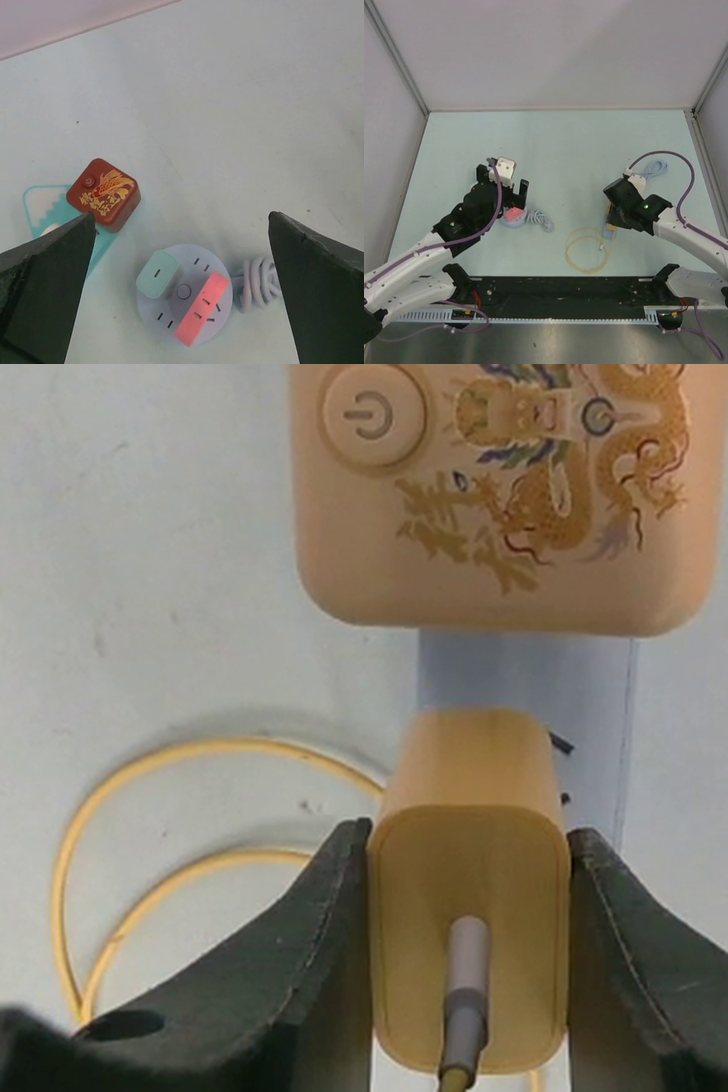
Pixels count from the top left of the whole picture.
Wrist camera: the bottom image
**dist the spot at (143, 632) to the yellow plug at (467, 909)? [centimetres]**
I get 13.9 centimetres.

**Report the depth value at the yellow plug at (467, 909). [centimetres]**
12.8 centimetres, roughly.

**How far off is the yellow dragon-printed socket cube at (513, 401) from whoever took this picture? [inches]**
4.7 inches from the camera.

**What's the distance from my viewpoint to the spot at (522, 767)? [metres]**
It's 0.138 metres away.

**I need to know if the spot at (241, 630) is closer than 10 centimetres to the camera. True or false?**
False.

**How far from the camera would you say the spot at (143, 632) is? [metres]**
I'd estimate 0.240 metres.

